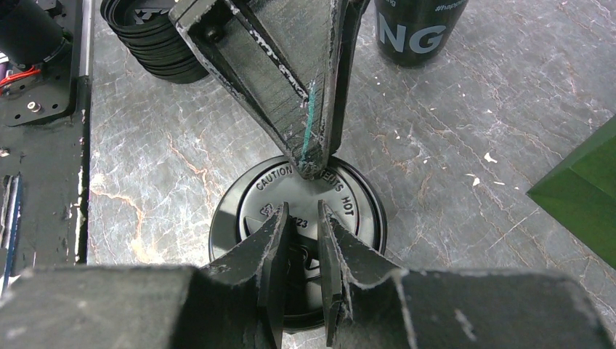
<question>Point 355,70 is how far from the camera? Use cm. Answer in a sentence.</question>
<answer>That's 31.0 cm.</answer>
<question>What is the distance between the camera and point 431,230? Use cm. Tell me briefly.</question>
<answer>24.2 cm, roughly.</answer>
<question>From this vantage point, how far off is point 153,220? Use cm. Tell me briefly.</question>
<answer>Roughly 27.2 cm.</answer>
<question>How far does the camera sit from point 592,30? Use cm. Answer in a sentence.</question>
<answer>I'd estimate 29.6 cm.</answer>
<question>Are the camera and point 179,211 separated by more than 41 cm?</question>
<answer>no</answer>
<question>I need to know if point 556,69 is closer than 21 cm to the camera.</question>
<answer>no</answer>
